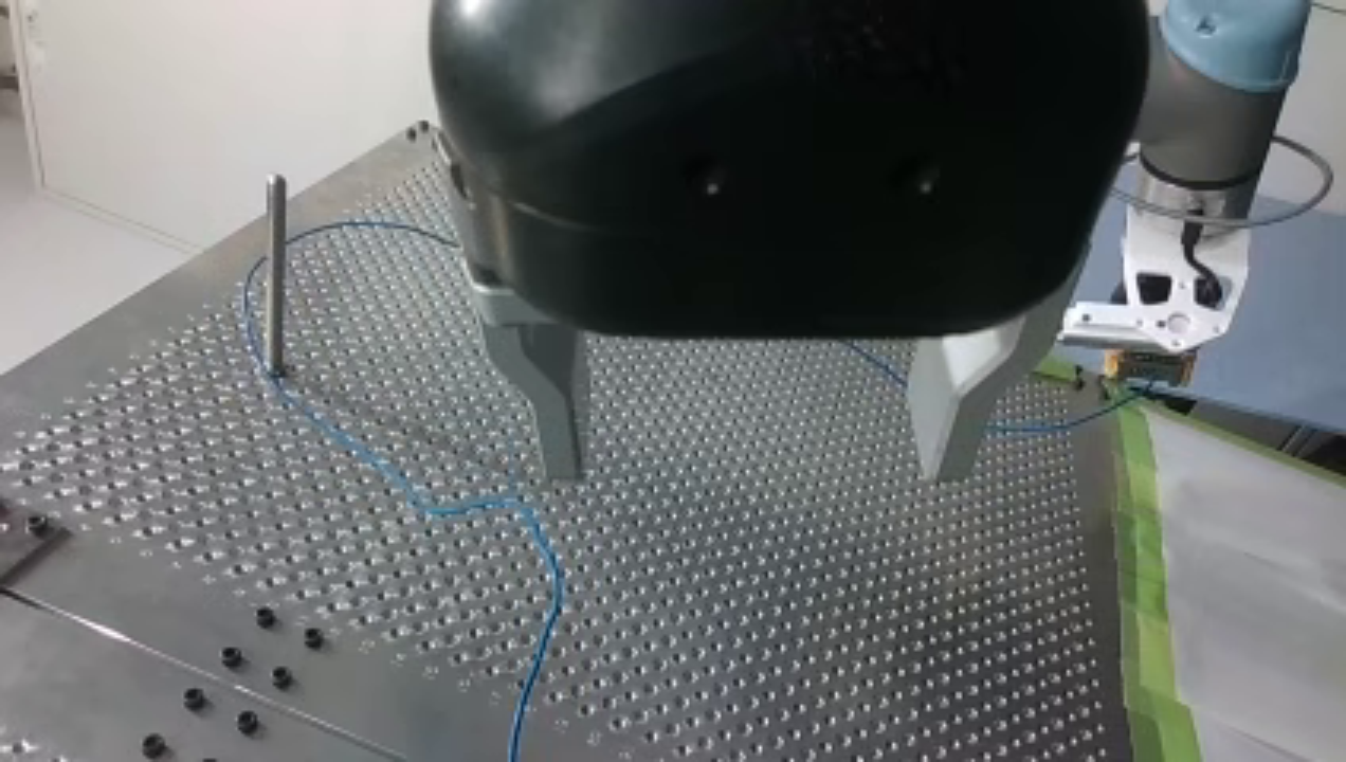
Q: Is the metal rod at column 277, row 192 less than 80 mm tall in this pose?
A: no
